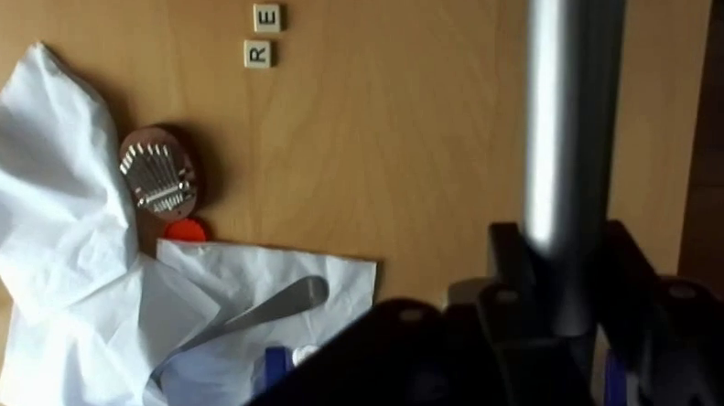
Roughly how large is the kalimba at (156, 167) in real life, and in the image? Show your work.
Physical span ≈ 6.9 cm
Endpoints: (141, 130), (179, 221)
Span in the image = √((179 − 141)² + (221 − 130)²) = 99 px
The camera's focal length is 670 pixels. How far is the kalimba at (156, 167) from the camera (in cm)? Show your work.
Distance from the camera = focal length × physical span / span in the image = 670 × 6.9 / 99 = 46.7 cm
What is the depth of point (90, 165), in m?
0.481
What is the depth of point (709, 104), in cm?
123.3
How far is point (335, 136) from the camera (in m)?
0.490
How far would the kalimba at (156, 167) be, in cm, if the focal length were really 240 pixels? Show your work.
Distance from the camera = focal length × physical span / span in the image = 240 × 6.9 / 99 = 16.7 cm
